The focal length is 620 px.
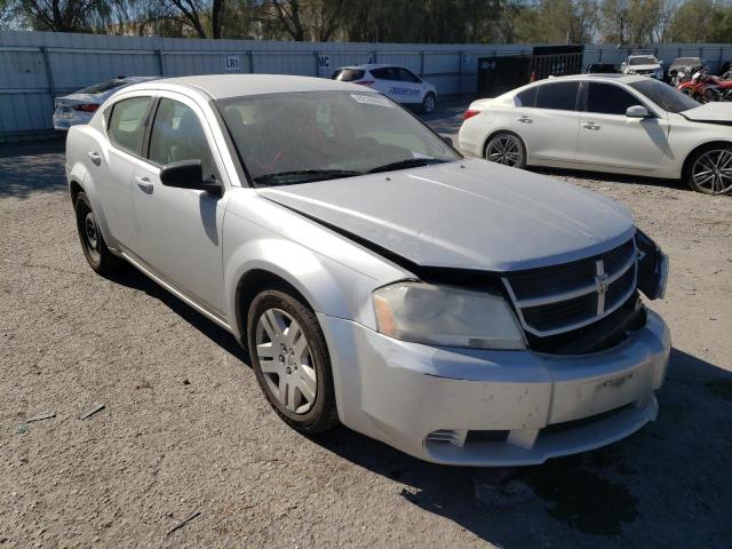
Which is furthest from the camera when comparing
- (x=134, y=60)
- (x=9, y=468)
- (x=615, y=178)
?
(x=134, y=60)

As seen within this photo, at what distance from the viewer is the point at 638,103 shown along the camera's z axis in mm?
8758

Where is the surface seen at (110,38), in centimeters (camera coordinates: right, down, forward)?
(-719, -665, 1758)

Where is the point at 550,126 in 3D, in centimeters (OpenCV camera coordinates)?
(277, -222, 938)

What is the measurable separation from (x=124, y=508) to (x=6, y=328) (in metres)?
2.43

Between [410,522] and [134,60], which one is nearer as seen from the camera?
[410,522]

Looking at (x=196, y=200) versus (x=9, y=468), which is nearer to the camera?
(x=9, y=468)

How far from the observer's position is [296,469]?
2885 millimetres

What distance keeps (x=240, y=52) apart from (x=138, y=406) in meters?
19.3

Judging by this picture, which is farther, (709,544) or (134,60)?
(134,60)

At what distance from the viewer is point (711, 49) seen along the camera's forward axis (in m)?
43.9

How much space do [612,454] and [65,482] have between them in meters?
2.54

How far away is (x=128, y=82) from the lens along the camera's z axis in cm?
1377

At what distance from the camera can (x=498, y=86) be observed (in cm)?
2584

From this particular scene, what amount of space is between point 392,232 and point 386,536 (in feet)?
4.08

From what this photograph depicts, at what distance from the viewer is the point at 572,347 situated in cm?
261

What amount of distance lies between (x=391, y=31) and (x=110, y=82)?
26513 millimetres

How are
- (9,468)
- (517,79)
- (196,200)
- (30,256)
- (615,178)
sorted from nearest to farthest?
(9,468), (196,200), (30,256), (615,178), (517,79)

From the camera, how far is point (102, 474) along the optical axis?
2.87 meters

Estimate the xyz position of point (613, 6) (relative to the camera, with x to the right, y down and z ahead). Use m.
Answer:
(27.85, -30.16, 70.25)

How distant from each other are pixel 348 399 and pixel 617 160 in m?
7.52

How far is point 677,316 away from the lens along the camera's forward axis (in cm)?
454

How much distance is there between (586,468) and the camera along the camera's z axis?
2.88 meters
